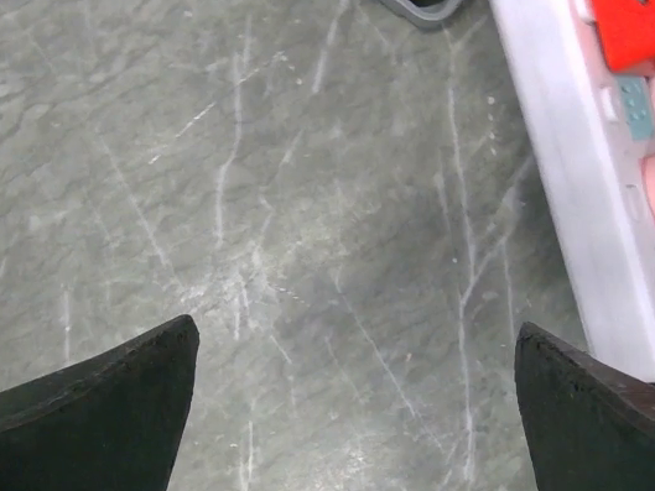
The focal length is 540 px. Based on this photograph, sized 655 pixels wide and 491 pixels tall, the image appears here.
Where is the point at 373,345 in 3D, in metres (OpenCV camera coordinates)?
(0.027, 0.059, 0.311)

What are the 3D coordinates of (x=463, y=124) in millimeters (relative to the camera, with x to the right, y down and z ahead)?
(80, -70, 308)

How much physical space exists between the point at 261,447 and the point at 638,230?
23.4cm

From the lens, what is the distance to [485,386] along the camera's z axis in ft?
1.00

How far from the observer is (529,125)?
0.22 meters

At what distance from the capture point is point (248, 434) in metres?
0.32

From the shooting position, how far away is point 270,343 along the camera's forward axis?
315mm

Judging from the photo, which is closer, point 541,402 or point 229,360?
point 541,402

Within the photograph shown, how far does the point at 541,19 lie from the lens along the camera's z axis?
20.6 cm

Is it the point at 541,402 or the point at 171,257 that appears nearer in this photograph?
the point at 541,402

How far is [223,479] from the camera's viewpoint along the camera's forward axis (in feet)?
1.04

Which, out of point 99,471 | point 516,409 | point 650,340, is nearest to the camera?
point 99,471

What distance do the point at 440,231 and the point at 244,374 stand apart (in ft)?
0.46

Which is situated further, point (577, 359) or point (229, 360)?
point (229, 360)

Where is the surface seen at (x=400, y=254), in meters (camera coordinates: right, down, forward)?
(0.043, 0.005, 0.310)

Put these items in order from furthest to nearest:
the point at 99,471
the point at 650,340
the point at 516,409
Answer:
1. the point at 516,409
2. the point at 650,340
3. the point at 99,471

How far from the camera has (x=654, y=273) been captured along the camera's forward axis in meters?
0.21

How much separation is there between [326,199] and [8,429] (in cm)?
24.7

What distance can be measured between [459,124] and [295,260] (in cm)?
12.4

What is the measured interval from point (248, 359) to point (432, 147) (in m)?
0.16

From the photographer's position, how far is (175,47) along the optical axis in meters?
0.32

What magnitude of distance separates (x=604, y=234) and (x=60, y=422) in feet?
0.64

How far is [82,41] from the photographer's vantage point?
1.063 feet
